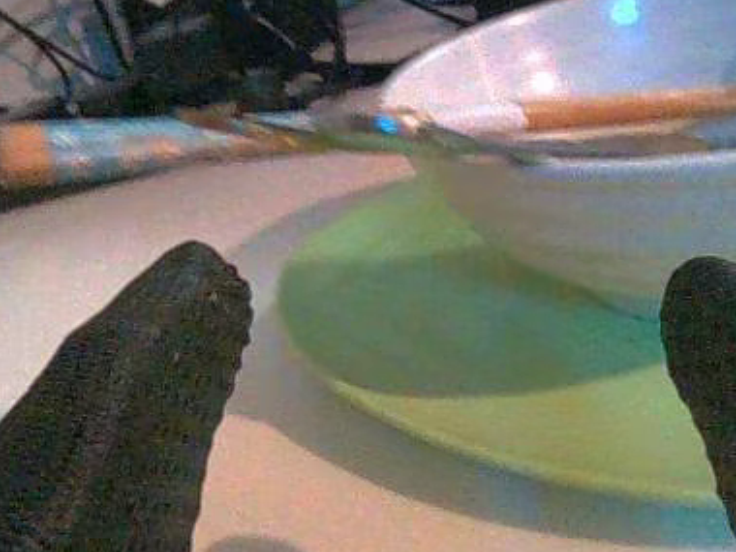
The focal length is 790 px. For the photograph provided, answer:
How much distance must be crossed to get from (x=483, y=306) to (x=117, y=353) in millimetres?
151

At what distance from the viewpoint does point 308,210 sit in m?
0.34

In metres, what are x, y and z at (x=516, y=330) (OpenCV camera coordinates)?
(0.039, 0.014, 0.205)

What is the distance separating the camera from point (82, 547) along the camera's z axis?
0.06 meters

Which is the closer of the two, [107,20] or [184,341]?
[184,341]

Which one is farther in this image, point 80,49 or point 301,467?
point 80,49

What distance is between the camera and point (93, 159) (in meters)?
0.13

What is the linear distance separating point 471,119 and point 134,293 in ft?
0.35

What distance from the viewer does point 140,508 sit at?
0.07 metres

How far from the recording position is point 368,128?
0.15m

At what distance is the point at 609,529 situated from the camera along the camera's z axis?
158mm

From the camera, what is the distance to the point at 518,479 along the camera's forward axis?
0.17m

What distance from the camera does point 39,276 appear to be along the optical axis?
364 mm

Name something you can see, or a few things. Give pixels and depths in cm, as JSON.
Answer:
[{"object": "green plate", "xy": [535, 382], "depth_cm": 18.7}]

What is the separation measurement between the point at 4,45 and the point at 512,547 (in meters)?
0.60

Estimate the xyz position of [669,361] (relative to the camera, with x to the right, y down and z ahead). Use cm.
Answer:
(4.0, 1.1, 10.3)

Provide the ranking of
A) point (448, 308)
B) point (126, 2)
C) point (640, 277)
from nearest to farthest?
point (640, 277)
point (448, 308)
point (126, 2)
